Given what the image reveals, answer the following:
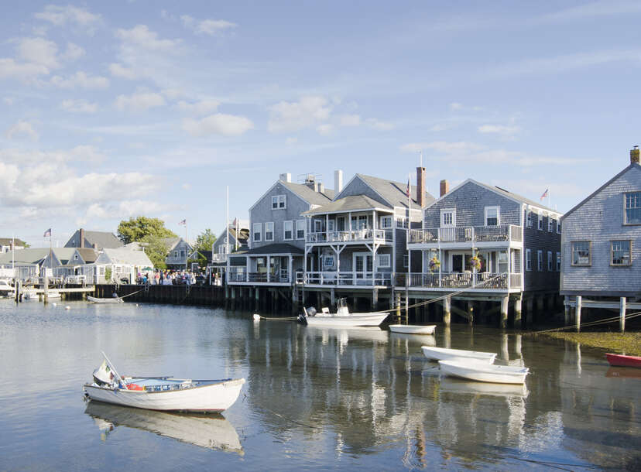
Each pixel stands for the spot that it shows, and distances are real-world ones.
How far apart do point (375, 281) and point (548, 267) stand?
1320cm

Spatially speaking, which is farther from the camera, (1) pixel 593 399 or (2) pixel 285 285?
(2) pixel 285 285

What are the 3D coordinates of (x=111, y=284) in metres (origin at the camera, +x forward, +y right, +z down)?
(73.75, -27.86, 6.46)

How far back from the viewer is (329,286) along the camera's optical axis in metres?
44.5

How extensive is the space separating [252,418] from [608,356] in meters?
15.8

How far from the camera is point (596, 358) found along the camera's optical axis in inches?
1003

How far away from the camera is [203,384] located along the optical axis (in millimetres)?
17906

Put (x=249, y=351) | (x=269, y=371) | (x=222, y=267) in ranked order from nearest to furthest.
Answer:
(x=269, y=371) → (x=249, y=351) → (x=222, y=267)

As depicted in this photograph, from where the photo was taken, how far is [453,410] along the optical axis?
683 inches

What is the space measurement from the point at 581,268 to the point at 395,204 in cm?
1544

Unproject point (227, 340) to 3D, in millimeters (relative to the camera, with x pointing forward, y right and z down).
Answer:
(32906, -5559, 6205)

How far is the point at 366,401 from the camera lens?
18453 millimetres

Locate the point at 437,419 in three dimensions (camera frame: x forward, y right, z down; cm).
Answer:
(1644, 349, 547)

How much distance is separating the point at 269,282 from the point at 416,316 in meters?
15.1

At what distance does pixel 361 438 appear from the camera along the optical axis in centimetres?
1495

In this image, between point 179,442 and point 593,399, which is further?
point 593,399

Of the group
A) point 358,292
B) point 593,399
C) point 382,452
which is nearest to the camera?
point 382,452

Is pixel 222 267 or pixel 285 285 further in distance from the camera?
pixel 222 267

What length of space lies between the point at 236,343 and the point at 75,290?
4711cm

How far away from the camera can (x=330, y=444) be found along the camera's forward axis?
1452 cm

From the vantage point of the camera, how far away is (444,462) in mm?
13320

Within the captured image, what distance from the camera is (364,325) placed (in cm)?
3781

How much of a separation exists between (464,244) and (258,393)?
2160 cm
